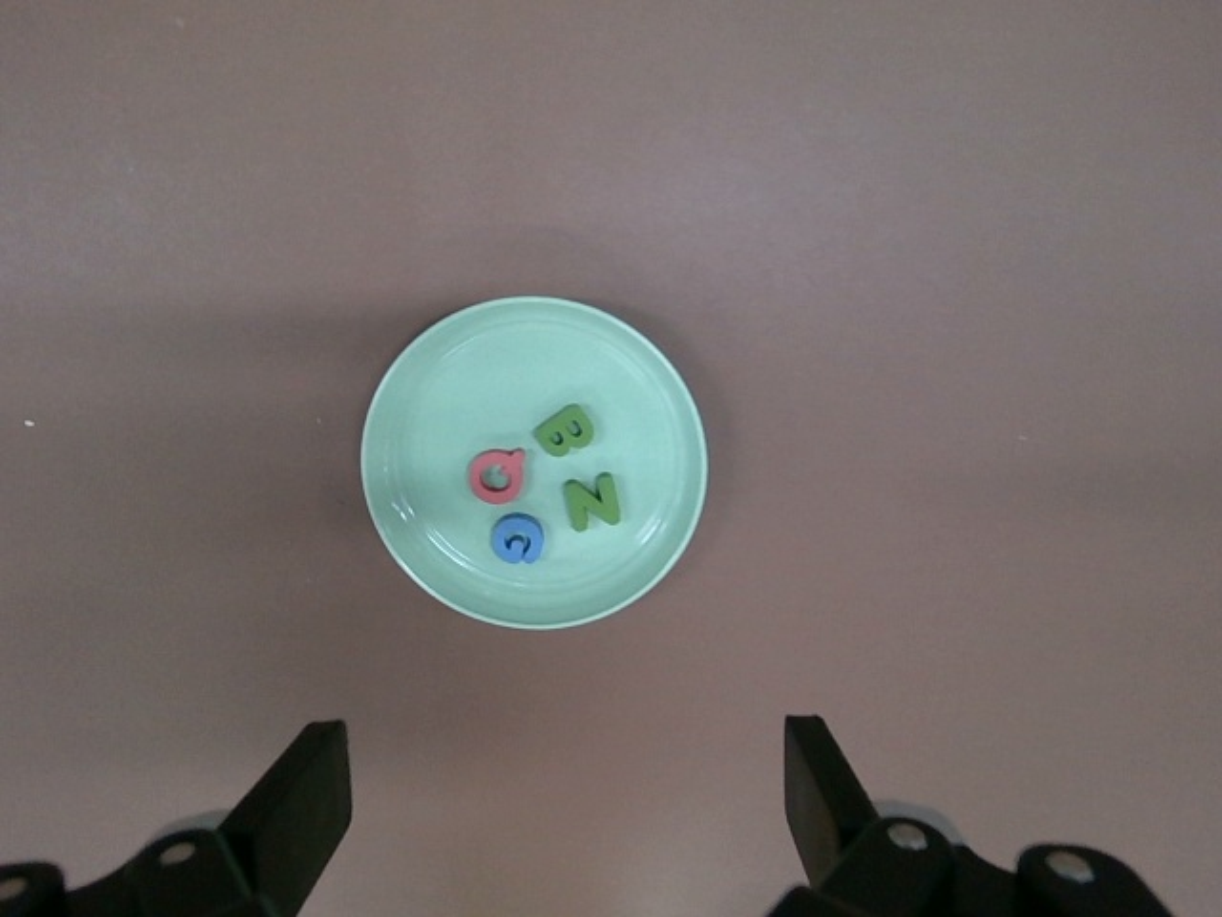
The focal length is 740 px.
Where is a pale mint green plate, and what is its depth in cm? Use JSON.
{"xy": [472, 386], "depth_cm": 42.9}
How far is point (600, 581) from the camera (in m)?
0.45
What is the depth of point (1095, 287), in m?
0.42
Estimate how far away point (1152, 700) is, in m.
0.50
